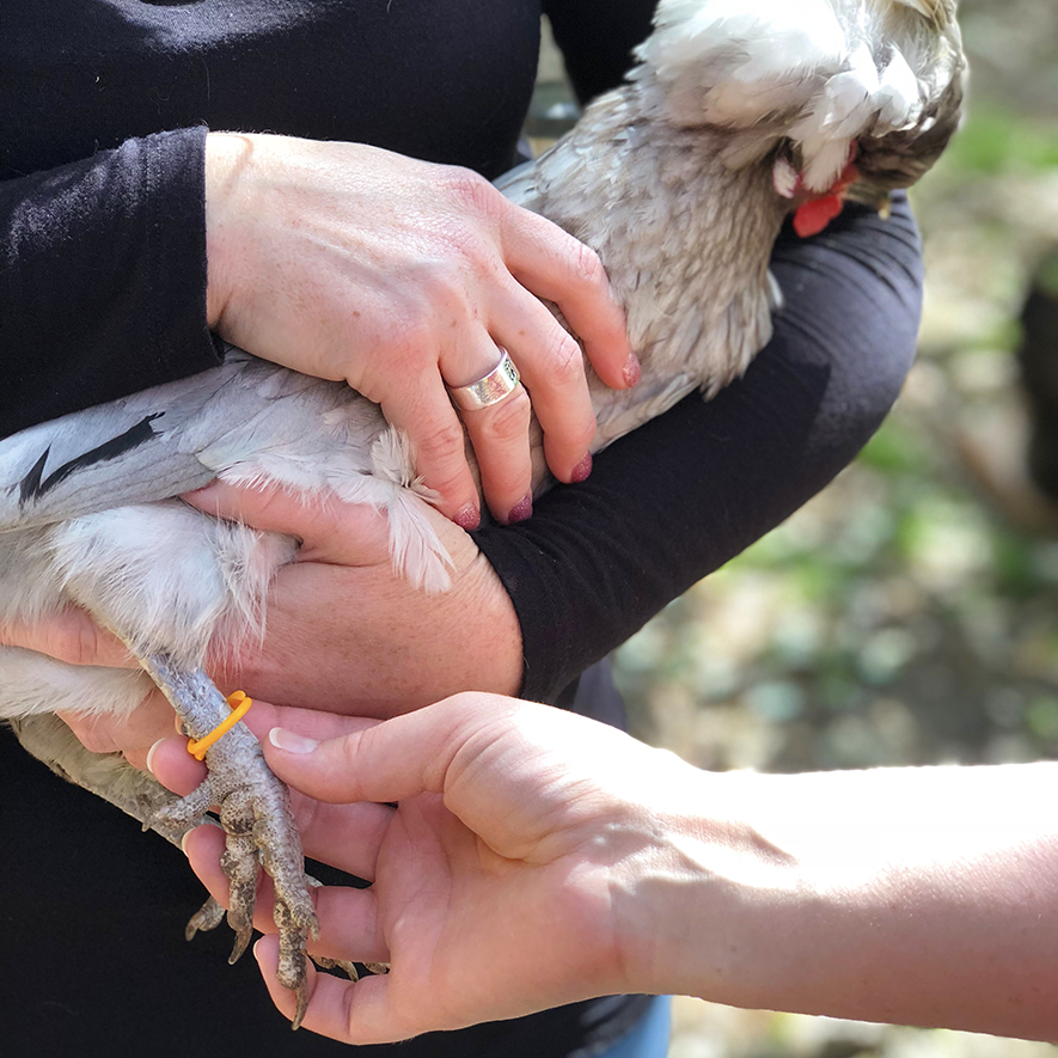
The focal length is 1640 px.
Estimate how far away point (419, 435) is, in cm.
47.8
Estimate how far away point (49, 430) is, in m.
0.476
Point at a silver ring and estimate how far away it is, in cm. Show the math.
Location: (488, 386)
Opposite edges: (458, 404), (517, 368)
Apparent span = sqrt((517 - 458)**2 + (404 - 368)**2) = 69 px
Real span ~ 2.0 cm
Depth = focal length * real span / apparent span = 1640 * 2.0 / 69 = 47.5 cm
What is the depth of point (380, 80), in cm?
50.6
